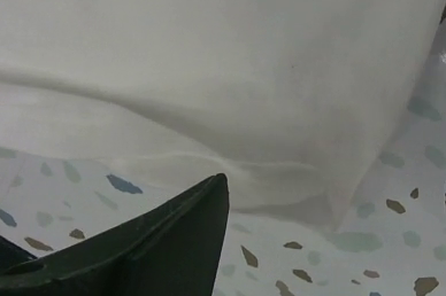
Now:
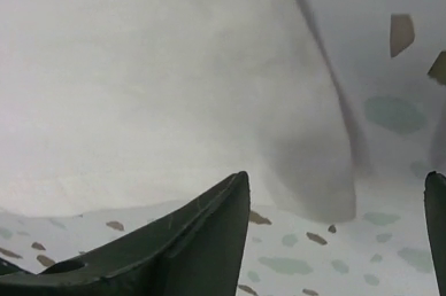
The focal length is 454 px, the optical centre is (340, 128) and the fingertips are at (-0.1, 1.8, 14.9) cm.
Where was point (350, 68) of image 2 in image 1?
out of view
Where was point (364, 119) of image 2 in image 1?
out of view
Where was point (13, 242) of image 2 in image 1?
[49, 230]
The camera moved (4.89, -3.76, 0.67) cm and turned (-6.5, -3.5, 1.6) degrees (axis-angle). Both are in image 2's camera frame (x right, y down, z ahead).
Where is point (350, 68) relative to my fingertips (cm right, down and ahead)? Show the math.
Match in image 1: out of view, so can't triangulate
Estimated depth ≈ 13.3 cm
Right of the camera = (x − centre x) × depth ÷ focal length = (350 − 340) × 13.3 ÷ 454 = 0.3 cm
Down from the camera = (y − centre y) × depth ÷ focal length = (68 − 128) × 13.3 ÷ 454 = -1.8 cm
Offset = (right, down, depth) − fingertips = (0.3, -1.8, 13.3) − (-0.1, 1.8, 14.9) = (0.4, -3.6, -1.6) cm
If I closed now, would that point be between the fingertips? no
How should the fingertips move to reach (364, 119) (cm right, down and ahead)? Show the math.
Match in image 1: out of view, so can't triangulate
Estimated depth ≈ 14.5 cm
Right of the camera = (x − centre x) × depth ÷ focal length = (364 − 340) × 14.5 ÷ 454 = 0.8 cm
Down from the camera = (y − centre y) × depth ÷ focal length = (119 − 128) × 14.5 ÷ 454 = -0.3 cm
Offset = (right, down, depth) − fingertips = (0.8, -0.3, 14.5) − (-0.1, 1.8, 14.9) = (0.9, -2.1, -0.4) cm
If I closed now, would that point be between the fingertips? maybe
